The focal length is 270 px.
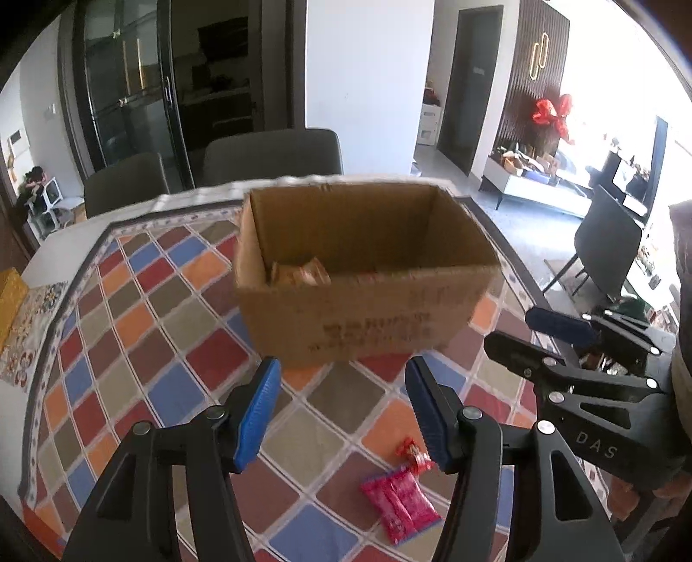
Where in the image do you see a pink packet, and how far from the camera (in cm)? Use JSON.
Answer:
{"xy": [400, 506], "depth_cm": 18.6}

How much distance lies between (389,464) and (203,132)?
11.752ft

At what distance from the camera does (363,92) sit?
102.0 cm

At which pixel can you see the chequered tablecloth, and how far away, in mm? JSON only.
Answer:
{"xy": [143, 346], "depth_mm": 295}

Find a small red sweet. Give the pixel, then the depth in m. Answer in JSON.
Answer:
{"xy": [415, 454], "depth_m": 0.221}

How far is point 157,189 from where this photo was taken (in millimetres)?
636

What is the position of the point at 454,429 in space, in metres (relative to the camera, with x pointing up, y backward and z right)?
(-0.042, -0.070, 0.035)

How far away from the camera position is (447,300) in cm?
22.9

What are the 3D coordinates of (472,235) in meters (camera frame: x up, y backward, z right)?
(0.061, -0.250, 0.136)

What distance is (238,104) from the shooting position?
2350mm

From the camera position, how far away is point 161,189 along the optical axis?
25.38 inches

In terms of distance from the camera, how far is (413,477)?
211 millimetres

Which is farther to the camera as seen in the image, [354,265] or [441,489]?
[354,265]

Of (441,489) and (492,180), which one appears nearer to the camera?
(441,489)

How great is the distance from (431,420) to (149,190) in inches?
36.18

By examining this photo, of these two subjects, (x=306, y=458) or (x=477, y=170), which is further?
(x=477, y=170)

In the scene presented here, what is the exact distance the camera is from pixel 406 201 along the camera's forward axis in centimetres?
30.7

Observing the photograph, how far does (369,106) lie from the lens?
42.51 inches

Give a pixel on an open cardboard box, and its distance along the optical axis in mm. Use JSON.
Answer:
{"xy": [368, 320], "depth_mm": 232}

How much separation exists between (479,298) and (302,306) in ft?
0.557

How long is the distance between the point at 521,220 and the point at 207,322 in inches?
100.61
